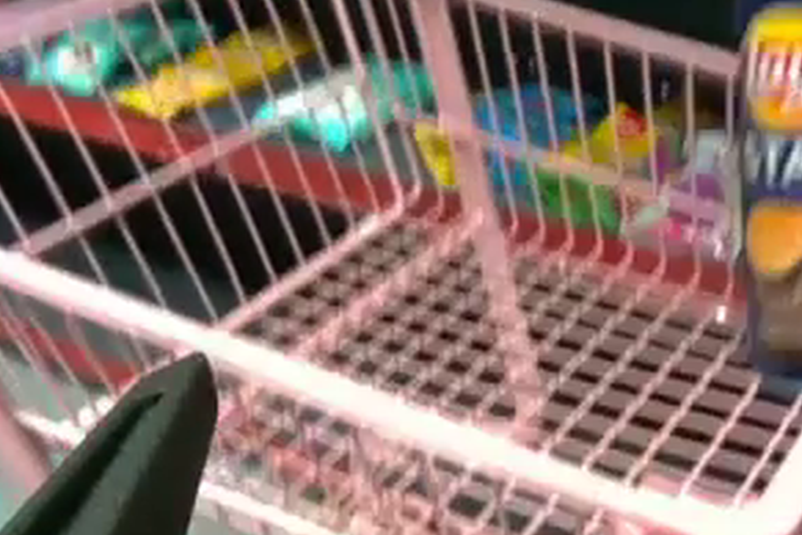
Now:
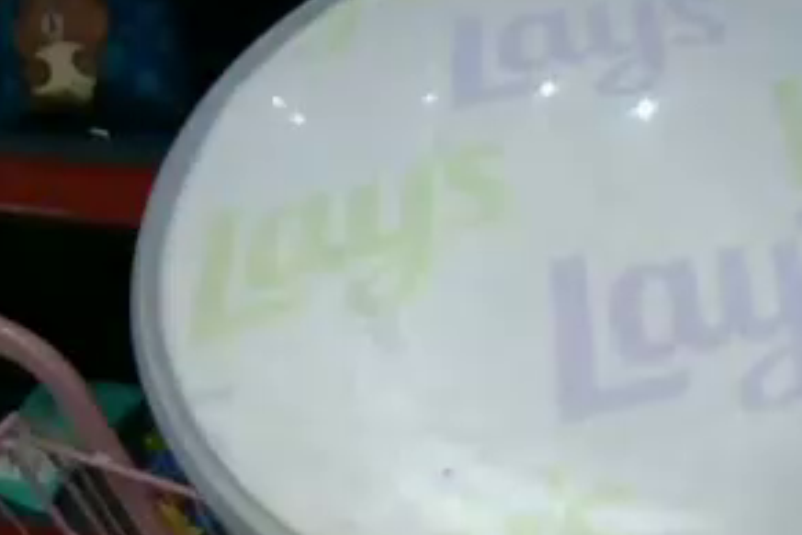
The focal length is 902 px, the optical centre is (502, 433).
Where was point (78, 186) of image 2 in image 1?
out of view
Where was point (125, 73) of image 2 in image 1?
out of view
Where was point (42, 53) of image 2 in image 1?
out of view
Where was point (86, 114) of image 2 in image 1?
out of view
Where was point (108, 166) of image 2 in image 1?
out of view
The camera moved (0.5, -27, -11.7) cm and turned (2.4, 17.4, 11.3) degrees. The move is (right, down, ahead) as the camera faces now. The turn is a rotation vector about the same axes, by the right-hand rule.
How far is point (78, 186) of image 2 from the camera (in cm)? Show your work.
In image 1: out of view, so can't triangulate
Estimated depth ≈ 66.2 cm
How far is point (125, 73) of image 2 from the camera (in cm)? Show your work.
In image 1: out of view, so can't triangulate
Estimated depth ≈ 66.3 cm
